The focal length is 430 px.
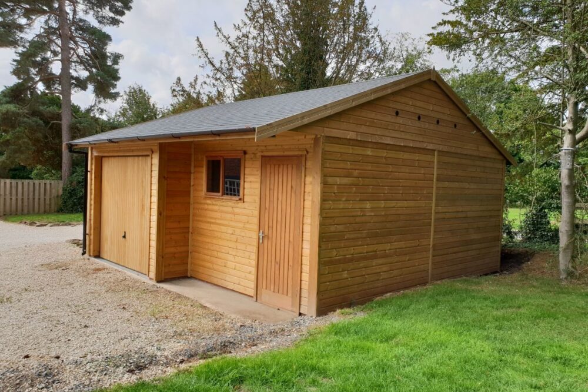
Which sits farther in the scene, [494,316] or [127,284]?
[127,284]

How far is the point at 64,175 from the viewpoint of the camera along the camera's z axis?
66.1ft

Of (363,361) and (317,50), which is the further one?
(317,50)

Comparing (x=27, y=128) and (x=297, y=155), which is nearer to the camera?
(x=297, y=155)

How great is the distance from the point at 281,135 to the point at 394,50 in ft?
62.5

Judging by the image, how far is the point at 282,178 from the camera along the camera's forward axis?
6.32 meters

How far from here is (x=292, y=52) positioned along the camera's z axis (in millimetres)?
21422

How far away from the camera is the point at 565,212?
26.0 ft

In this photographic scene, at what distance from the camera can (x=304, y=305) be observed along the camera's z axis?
5.89 m

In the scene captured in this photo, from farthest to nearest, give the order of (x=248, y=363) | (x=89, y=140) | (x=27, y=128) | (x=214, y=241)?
(x=27, y=128), (x=89, y=140), (x=214, y=241), (x=248, y=363)

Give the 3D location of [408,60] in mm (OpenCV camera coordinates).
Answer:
(5708, -6730, 21594)

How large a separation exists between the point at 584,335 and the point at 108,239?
8802 millimetres

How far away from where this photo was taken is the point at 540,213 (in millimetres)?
12055

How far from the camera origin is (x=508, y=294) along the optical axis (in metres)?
6.49

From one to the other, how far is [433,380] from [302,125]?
3221 millimetres

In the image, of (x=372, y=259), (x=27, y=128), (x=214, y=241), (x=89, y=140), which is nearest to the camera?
(x=372, y=259)

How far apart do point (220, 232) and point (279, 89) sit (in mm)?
15174

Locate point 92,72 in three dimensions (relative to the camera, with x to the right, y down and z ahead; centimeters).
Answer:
(-973, -596, 2095)

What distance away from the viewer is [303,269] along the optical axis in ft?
19.4

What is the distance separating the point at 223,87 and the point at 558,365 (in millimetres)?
21789

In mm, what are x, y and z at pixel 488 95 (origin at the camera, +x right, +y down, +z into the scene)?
(4447, -2287, 9922)

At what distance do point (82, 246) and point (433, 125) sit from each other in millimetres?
9281

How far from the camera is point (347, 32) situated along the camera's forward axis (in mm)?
21641
